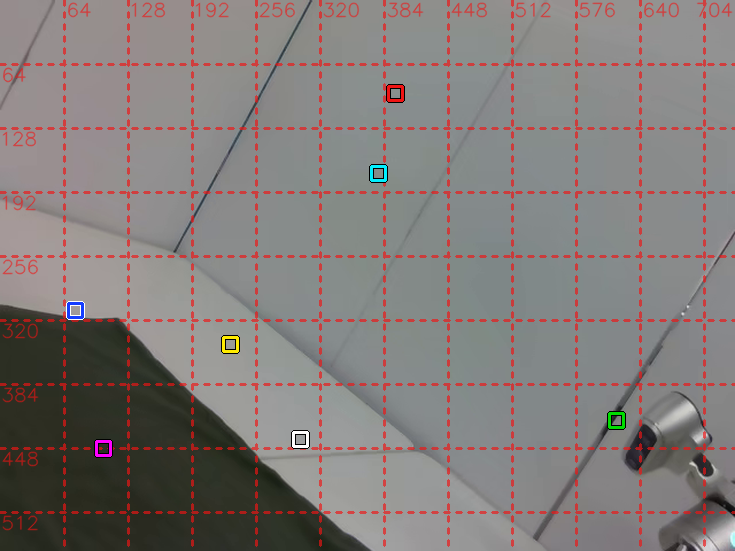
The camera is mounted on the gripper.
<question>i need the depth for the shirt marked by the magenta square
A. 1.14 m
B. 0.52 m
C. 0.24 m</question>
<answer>B</answer>
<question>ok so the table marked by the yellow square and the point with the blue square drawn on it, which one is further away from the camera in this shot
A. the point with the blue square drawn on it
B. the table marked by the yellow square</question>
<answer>B</answer>
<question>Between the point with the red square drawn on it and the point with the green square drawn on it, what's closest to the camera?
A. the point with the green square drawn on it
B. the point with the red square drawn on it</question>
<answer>A</answer>
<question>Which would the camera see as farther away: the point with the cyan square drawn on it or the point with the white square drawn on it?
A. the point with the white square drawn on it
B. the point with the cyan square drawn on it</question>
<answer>B</answer>
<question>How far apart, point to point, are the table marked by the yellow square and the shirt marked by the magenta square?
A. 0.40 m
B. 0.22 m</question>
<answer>A</answer>
